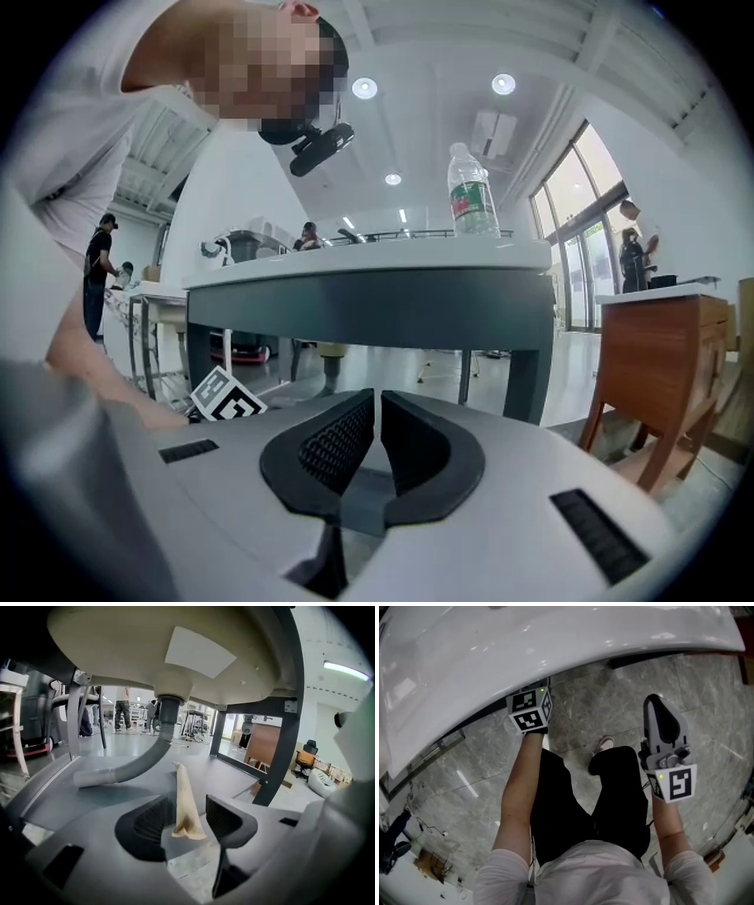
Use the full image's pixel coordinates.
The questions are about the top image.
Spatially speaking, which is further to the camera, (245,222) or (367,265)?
(245,222)

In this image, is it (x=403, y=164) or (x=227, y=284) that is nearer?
(x=227, y=284)

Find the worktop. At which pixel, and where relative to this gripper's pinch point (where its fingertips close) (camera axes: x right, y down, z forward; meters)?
[364, 293], offset (-0.007, -0.064, 0.079)

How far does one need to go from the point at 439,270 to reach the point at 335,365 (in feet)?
1.073

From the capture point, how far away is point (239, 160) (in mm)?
1841

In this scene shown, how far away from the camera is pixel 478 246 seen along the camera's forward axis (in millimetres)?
157

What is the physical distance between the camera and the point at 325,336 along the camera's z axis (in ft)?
0.641

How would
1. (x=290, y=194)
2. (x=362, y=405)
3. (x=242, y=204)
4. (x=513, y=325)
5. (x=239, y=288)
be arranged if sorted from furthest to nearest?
(x=290, y=194)
(x=242, y=204)
(x=239, y=288)
(x=513, y=325)
(x=362, y=405)

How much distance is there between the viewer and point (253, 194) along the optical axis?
2261 mm

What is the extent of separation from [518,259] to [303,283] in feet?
0.778

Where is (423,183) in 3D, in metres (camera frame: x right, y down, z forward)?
(1.465, -3.871, 5.042)

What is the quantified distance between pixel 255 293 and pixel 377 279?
7.10 inches

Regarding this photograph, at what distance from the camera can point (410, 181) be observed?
4.996 m

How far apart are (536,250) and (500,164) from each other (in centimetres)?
657.0

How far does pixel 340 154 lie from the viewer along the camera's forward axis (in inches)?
163.75

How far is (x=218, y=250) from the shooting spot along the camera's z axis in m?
0.347

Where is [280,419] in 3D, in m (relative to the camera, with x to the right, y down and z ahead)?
(-0.044, 0.052, 0.065)

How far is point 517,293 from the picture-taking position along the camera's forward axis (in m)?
0.146

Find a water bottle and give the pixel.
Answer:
(471, 194)
